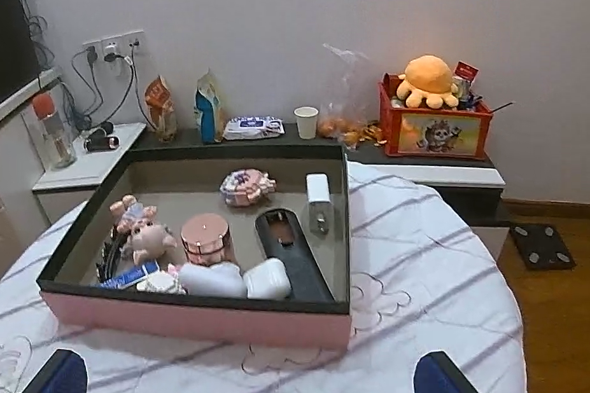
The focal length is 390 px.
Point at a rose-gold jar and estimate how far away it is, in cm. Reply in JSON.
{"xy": [203, 234], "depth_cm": 35.2}
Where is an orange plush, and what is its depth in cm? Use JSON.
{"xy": [426, 79], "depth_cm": 95.8}
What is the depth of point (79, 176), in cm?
115.4
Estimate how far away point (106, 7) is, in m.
1.090
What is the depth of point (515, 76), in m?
1.027
